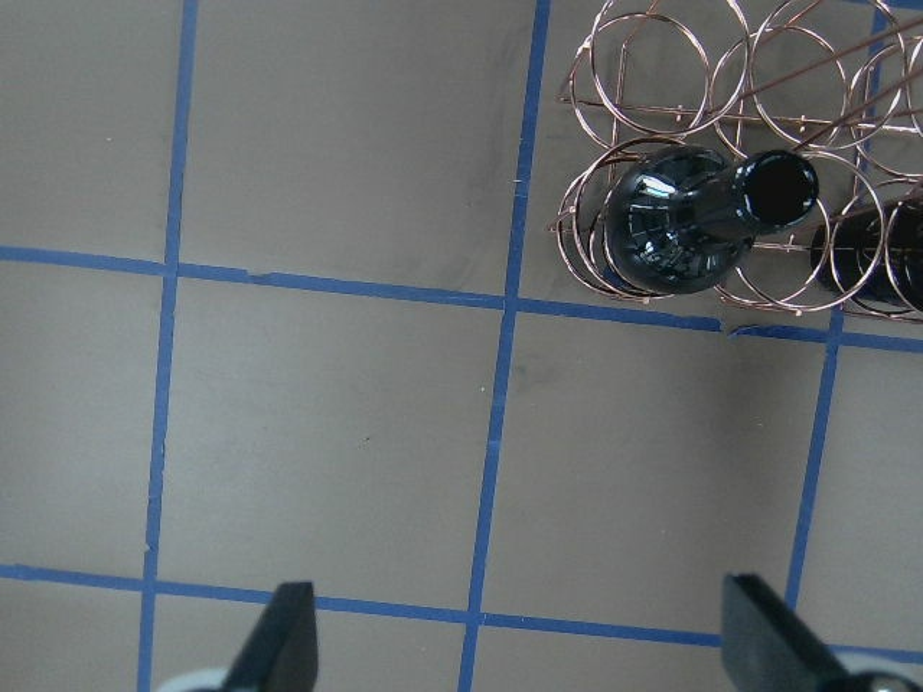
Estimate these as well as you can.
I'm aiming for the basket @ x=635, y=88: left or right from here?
right
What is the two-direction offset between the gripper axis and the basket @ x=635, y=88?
0.107 meters to the right, then 0.210 meters up
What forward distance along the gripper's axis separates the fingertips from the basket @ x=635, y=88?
0.328 meters
